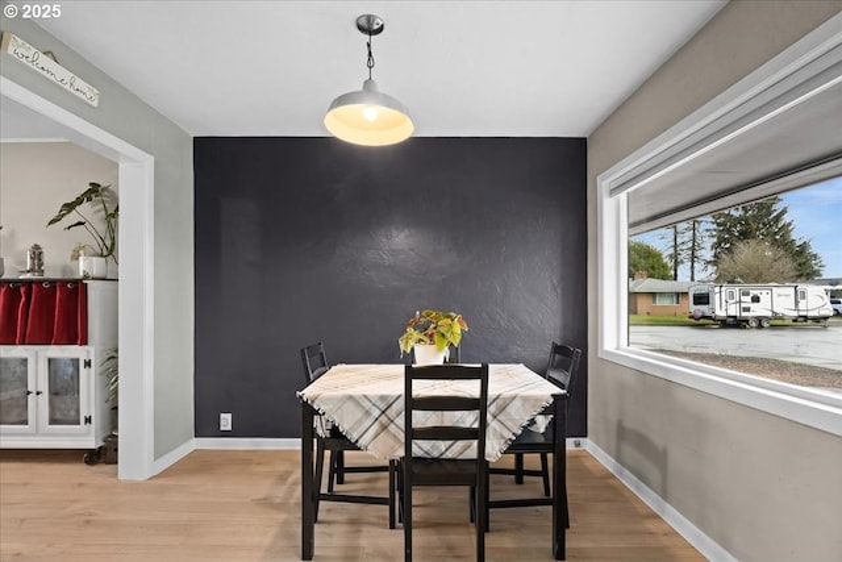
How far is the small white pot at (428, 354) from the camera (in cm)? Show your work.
Opposite edges: (413, 355), (449, 354)
Actual size ≈ 21.4 cm
Size in pixels = √((449 - 413)² + (355 - 354)²) = 36 px
Focal length ≈ 500 px
Depth = focal length · actual size / size in pixels = 500 · 21.4 / 36 = 297.2 cm
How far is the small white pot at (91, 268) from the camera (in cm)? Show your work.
Opposite edges: (78, 267), (108, 267)
Actual size ≈ 23.5 cm
Size in pixels = 108 - 78 = 30 px
Depth = focal length · actual size / size in pixels = 500 · 23.5 / 30 = 391.7 cm
